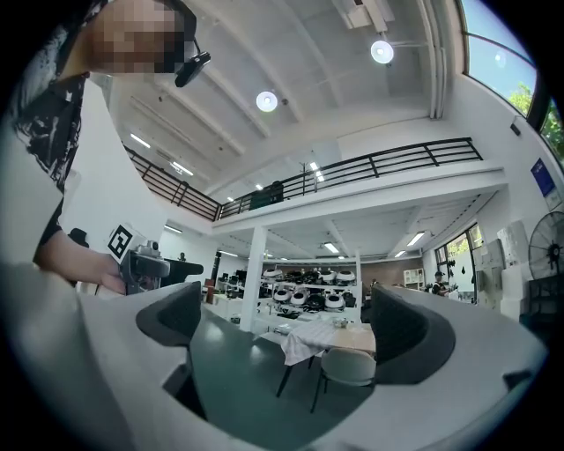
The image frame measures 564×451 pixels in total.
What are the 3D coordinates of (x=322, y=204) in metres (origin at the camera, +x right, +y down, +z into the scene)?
(0.831, -0.341, 2.543)

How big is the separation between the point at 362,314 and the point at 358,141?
13.852 feet

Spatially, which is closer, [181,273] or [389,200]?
[181,273]

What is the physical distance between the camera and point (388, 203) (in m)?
1.853

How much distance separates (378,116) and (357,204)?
3198mm

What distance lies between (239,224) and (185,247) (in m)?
3.036

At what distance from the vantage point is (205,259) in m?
5.578

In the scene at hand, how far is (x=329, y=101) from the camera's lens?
3595 mm

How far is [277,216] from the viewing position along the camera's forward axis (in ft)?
10.247

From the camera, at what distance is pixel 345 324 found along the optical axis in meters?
1.154

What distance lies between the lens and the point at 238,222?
3919 millimetres

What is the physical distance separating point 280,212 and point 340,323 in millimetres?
2426

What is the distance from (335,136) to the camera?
3.382m

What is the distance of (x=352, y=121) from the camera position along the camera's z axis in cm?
317.8

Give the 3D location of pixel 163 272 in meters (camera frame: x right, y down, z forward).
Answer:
(-0.181, 0.078, 0.159)

